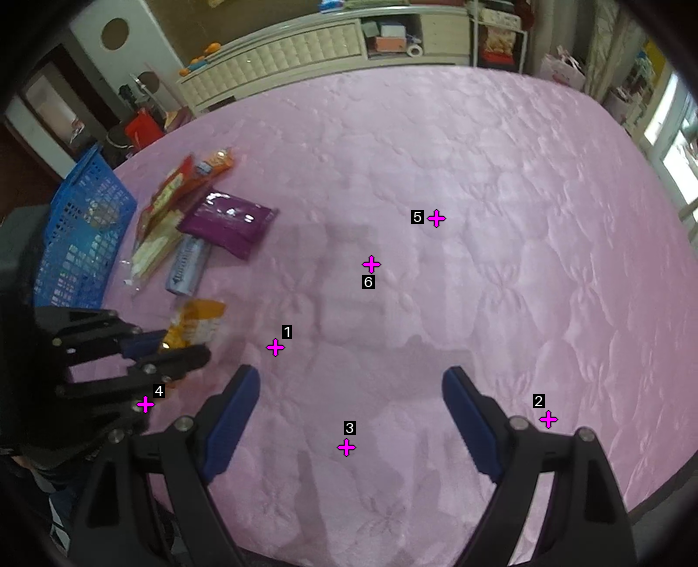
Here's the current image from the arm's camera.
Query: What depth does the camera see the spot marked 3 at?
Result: The spot marked 3 sits about 142 millimeters away.
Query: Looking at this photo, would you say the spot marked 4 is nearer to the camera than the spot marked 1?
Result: Yes.
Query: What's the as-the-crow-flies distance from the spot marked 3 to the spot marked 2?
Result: Estimated: 131 millimeters.
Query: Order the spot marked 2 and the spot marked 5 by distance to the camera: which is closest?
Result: The spot marked 2 is closer to the camera.
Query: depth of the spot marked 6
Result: About 183 millimeters from the camera.
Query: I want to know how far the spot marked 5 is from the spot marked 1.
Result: Close to 148 millimeters.
